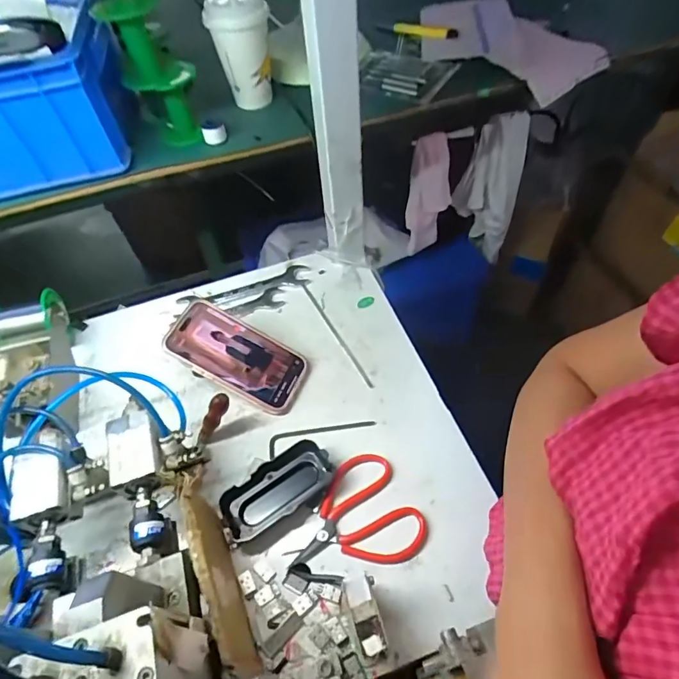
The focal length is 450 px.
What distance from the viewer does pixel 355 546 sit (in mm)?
414

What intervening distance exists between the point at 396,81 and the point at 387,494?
1.746ft

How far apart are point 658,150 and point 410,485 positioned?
0.90 m

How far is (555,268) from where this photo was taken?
115.6 cm

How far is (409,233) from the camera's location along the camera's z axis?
1011 millimetres

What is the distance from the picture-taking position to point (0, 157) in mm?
486

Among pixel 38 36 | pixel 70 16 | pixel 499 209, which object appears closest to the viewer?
pixel 38 36

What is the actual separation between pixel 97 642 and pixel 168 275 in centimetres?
150.5

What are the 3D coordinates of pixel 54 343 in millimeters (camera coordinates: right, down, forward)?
(-332, 5, 526)

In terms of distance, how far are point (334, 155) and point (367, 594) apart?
42.1cm

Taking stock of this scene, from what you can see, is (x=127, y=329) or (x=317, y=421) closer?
(x=317, y=421)

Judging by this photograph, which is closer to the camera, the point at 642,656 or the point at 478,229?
the point at 642,656

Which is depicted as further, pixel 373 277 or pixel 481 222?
pixel 481 222

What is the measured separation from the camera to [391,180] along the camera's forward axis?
3.429 ft

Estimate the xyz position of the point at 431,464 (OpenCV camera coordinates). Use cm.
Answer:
(9.2, 12.5, 45.1)

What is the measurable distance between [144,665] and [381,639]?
177 millimetres

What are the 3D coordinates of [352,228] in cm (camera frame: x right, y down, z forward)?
(1.7, -14.3, 58.1)

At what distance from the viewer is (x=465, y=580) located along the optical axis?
1.286ft

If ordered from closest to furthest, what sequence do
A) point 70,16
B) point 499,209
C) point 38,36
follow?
point 38,36
point 70,16
point 499,209

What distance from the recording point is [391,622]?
0.38m

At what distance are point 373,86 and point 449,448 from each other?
1.581 feet

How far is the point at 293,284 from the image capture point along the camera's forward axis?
1.991ft

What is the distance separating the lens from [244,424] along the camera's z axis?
49.5 cm
